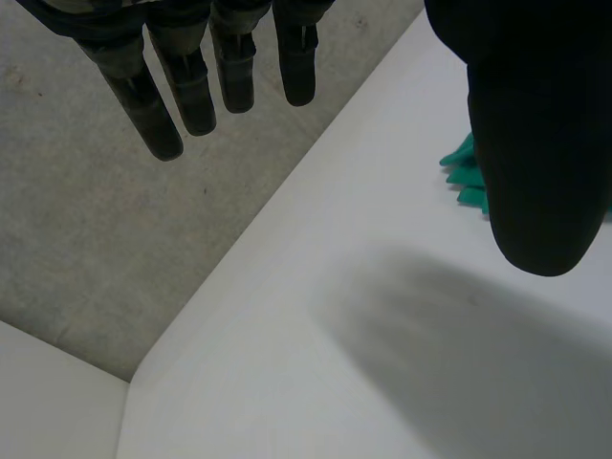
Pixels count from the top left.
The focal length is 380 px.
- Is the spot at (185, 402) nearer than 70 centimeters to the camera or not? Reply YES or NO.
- YES
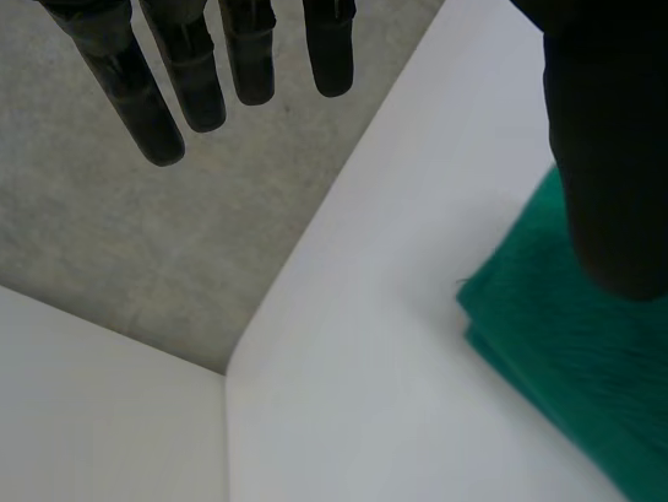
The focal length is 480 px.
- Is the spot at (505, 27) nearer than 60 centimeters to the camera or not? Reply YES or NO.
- YES
